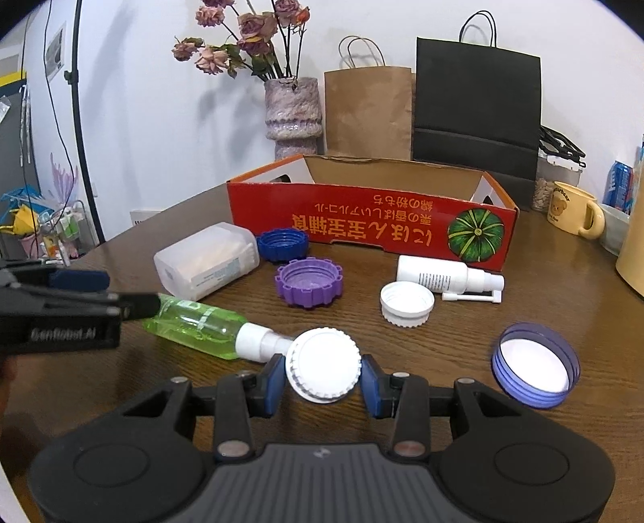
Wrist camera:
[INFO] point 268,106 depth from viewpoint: 58.1 cm
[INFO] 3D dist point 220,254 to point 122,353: 12.1 cm
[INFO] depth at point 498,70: 37.3 cm
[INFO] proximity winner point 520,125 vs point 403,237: point 403,237
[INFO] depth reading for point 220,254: 25.3 cm
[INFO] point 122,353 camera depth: 19.6 cm
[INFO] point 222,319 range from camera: 18.3 cm
